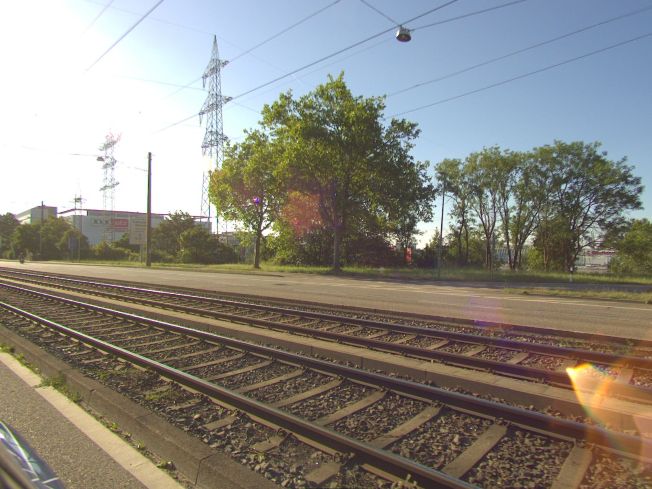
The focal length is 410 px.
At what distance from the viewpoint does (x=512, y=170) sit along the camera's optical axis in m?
45.2

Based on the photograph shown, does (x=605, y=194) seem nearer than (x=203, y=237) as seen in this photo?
Yes

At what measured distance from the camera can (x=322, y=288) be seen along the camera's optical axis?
18.3 m

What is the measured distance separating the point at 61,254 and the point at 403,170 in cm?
7314

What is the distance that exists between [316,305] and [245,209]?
1159 inches

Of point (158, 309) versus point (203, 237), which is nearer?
point (158, 309)

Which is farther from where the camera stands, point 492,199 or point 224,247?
point 224,247

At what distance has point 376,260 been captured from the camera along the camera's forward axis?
56.8m

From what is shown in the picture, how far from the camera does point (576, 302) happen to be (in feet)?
44.7

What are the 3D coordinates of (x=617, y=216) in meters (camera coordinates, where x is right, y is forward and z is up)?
(29.82, 40.64, 2.74)

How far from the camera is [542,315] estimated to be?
9.95 metres

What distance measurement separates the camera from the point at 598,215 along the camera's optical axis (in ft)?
131

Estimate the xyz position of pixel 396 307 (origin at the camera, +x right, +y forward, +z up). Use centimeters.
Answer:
(196, 1117, -169)

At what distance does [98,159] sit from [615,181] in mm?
46575

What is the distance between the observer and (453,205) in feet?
157

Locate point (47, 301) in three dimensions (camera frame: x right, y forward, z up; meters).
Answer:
(-9.33, 13.95, -1.85)

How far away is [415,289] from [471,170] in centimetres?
3010

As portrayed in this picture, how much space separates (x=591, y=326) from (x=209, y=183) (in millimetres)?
35700

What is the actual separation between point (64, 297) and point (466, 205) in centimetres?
4107

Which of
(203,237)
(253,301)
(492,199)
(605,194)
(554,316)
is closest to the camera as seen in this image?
(554,316)

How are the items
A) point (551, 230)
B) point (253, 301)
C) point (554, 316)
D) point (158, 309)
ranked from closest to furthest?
point (554, 316) → point (158, 309) → point (253, 301) → point (551, 230)

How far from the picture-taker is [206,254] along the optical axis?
60302 mm

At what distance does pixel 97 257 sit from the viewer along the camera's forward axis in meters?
67.8
